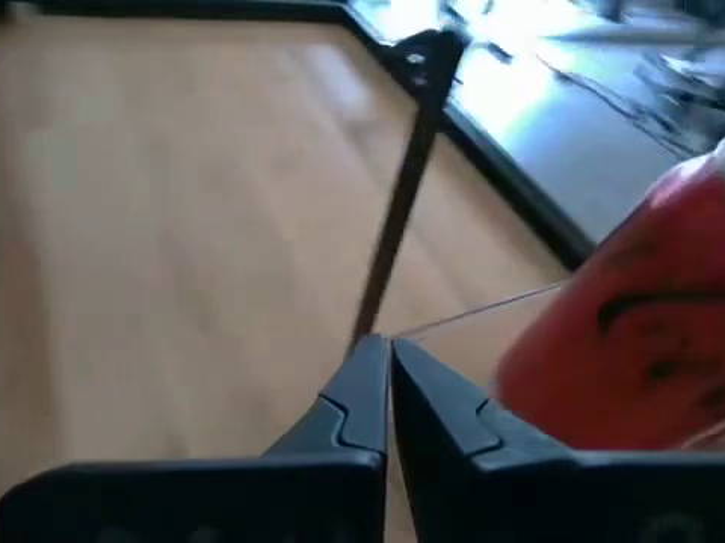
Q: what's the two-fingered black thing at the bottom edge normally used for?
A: gripping and picking up objects
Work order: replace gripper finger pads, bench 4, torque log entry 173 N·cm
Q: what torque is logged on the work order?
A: 173 N·cm
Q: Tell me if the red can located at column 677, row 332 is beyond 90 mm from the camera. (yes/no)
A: yes
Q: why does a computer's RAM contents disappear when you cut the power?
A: Ordinary RAM is volatile, so it needs constant power to hold its data.
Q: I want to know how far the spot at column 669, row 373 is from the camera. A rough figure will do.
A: 140 mm
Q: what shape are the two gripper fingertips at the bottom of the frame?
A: tapered, wedge-like points
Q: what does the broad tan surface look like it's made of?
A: It looks like wood or a wood-effect laminate.
